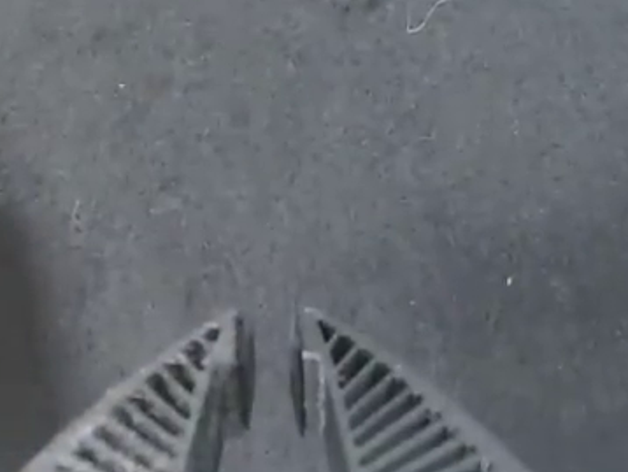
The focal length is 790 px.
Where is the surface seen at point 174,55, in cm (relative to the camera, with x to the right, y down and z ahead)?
(-3.6, -4.7, 20.6)

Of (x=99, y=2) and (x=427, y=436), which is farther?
(x=99, y=2)

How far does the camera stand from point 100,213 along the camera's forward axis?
0.20 meters

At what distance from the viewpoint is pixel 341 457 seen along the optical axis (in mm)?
104

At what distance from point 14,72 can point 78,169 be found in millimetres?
34

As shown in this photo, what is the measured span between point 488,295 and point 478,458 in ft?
0.27

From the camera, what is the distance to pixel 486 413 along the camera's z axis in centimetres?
17.1

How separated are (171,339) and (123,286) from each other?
0.02 metres

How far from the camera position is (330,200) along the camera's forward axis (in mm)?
189

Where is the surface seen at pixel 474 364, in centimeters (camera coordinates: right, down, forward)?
(3.5, 2.8, 17.4)

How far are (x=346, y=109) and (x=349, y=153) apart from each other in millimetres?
12

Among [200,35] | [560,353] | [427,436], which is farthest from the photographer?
[200,35]

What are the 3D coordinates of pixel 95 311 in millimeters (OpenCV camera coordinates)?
(-52, 18, 191)

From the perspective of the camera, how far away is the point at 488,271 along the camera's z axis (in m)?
0.18

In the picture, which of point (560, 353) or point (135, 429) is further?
point (560, 353)

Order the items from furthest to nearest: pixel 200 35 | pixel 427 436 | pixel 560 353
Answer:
pixel 200 35
pixel 560 353
pixel 427 436

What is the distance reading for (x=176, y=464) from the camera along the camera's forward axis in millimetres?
98

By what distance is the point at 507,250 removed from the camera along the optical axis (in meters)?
0.18

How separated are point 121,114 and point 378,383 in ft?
0.39

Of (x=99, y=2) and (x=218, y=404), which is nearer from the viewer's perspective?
(x=218, y=404)

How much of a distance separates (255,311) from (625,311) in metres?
0.08

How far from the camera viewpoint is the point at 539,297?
176mm

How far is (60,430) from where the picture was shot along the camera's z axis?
0.18 meters
